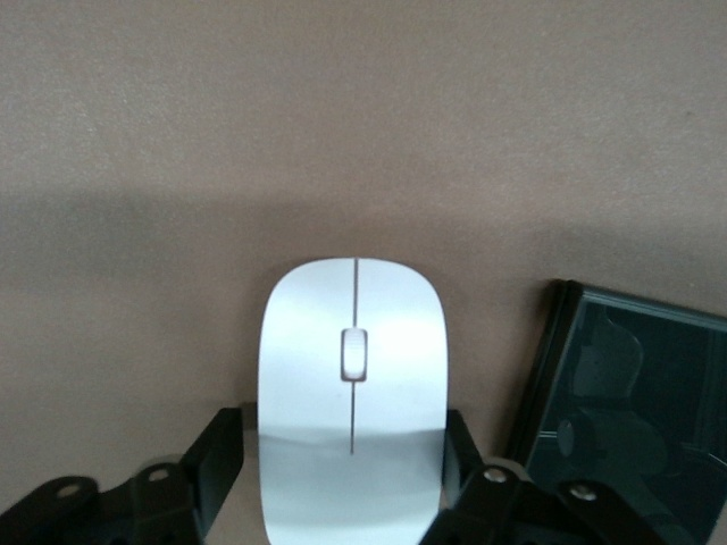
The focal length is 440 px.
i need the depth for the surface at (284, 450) I'd estimate 13.0 cm.
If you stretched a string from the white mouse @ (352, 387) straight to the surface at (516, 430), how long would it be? I'd say 6.5 cm.
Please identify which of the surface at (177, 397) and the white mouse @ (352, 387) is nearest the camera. the white mouse @ (352, 387)
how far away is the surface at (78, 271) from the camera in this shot Estimated at 14.2 cm.
